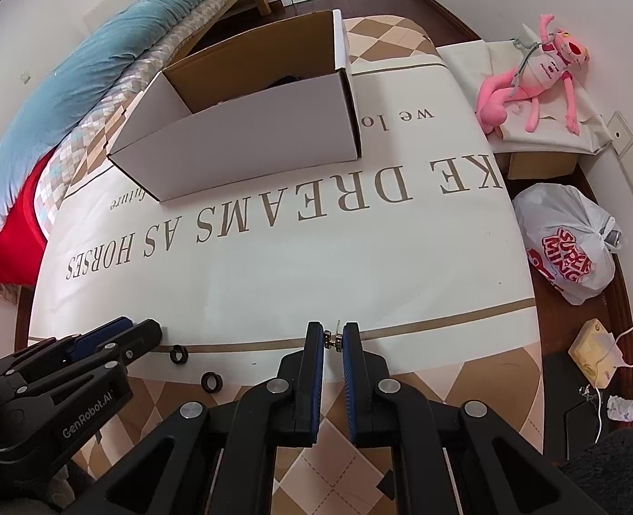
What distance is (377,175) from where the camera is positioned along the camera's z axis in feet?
0.561

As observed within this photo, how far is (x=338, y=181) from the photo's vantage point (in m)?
0.177

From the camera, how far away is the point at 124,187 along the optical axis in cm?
25.3

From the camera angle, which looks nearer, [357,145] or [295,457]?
[295,457]

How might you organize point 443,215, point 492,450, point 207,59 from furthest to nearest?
point 207,59
point 443,215
point 492,450

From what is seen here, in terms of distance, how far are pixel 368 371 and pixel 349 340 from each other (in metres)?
0.022

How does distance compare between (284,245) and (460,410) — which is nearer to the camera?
(460,410)

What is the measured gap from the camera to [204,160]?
17.6 cm

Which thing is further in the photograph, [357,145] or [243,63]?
[243,63]

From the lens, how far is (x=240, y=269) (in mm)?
171

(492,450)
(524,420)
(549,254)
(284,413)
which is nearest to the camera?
(492,450)

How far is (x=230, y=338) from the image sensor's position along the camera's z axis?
0.511ft

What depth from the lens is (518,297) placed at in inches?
4.79

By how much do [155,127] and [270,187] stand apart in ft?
0.441

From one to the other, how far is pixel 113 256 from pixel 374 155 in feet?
0.805

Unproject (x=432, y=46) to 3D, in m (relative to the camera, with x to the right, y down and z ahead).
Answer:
(0.123, -0.233, 0.224)

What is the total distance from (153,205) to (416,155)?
222 millimetres

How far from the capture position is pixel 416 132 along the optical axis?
17.8 cm

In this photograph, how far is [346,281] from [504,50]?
33.86 inches

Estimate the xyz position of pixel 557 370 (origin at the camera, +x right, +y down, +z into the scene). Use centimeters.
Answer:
(50.8, 24.3, 39.4)

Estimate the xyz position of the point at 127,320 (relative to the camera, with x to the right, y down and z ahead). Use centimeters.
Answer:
(-13.9, 4.5, 16.9)

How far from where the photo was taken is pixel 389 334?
5.30 inches

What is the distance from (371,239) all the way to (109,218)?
27.1 centimetres
